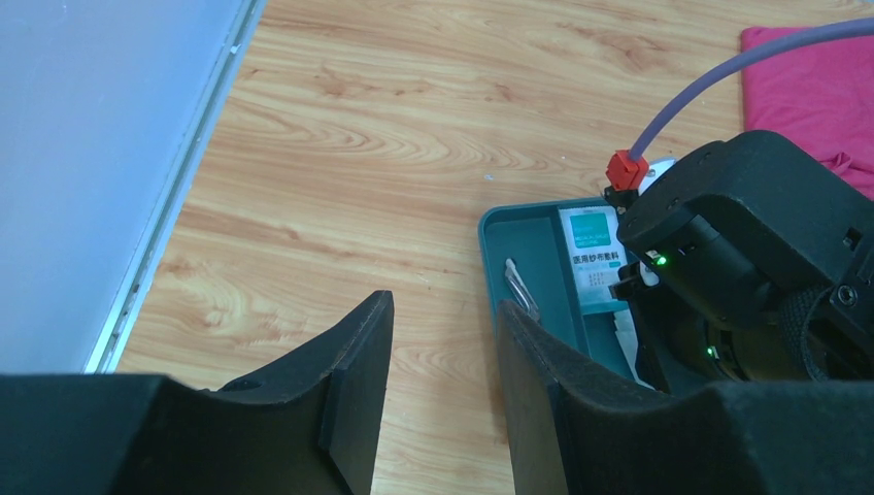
Measured left/right from the fingertips, the teal plastic tray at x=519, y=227 sits 7 cm right.
Counting only the direction the gripper points, the teal plastic tray is ahead of the jaw tips by 22 cm.
